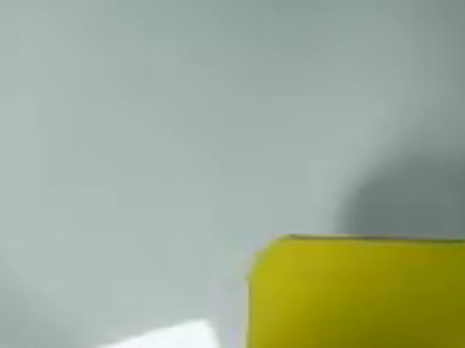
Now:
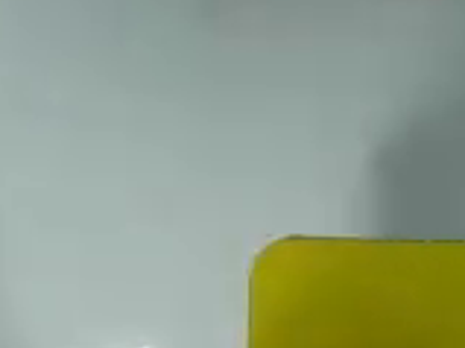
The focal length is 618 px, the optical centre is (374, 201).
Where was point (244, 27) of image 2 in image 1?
out of view
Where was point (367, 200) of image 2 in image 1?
out of view
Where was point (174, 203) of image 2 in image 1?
out of view
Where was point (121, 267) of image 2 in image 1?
out of view
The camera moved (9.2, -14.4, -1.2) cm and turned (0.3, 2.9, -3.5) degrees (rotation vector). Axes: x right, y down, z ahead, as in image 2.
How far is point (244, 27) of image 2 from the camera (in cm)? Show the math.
Same point in image 1: out of view, so can't triangulate
Depth ≈ 19.2 cm
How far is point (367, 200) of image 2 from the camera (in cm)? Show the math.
Same point in image 1: out of view, so can't triangulate
Depth ≈ 19.3 cm
